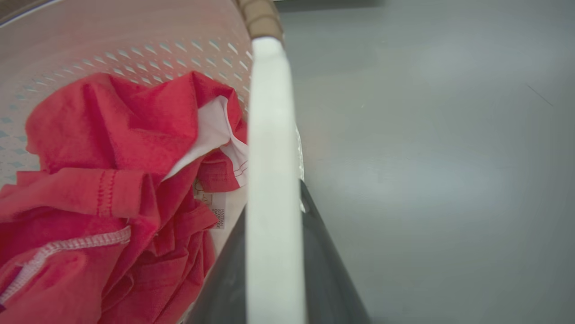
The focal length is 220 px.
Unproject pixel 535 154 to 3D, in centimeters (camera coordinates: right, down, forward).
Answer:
(32.9, -3.3, 27.7)

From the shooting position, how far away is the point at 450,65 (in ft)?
1.074

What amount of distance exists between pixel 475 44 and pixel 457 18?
0.164 ft

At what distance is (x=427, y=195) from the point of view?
9.57 inches

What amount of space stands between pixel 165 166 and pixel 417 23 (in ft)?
1.392

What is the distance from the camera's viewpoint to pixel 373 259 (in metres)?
0.190

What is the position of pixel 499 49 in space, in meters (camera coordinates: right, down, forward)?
(0.316, -0.193, 0.311)

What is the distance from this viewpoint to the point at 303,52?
346mm

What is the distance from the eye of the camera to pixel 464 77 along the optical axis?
32.0cm

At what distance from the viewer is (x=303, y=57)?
34.4 cm

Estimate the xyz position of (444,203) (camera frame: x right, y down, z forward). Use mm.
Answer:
(173, 26, 240)

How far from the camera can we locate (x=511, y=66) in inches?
12.04

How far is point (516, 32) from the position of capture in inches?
12.03

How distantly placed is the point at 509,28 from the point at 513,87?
9.4 cm

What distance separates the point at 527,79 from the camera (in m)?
0.299
